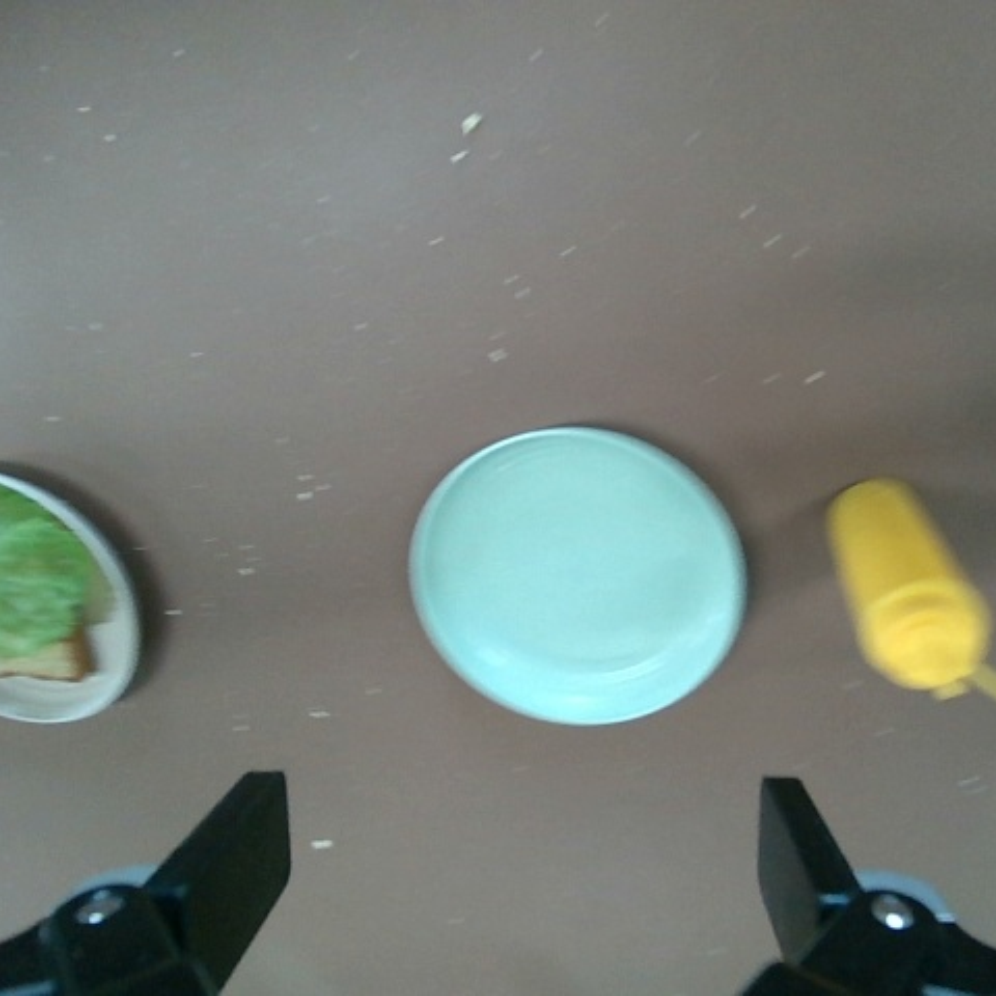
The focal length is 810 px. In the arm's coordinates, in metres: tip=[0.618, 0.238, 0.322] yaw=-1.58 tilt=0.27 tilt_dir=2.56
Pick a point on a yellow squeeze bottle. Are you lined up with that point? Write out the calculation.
Yellow squeeze bottle: at (920, 617)
Spot straight below the gripper: (645, 417)
Gap right in the image ≈ 0.125 m
Gap up in the image ≈ -0.047 m
Image right, in the arm's axes = (cos(yaw), sin(yaw)) = (cos(-1.58), sin(-1.58)) = (-0.009, -1.000)
Image up, in the arm's axes = (-sin(yaw), cos(yaw)) = (1.000, -0.009)
Move = gap right × image right + gap up × image up = 0.125 × (-0.009, -1.000) + (-0.047) × (1.000, -0.009) = (-0.048, -0.125) m
Goal = tip + move = (0.618, 0.238) + (-0.048, -0.125) = (0.570, 0.113) m
Length of the move = √((-0.048)² + (-0.125)²) = 0.134 m
Lined up (within 0.02 m)? 0.134 ≥ 0.02, so no
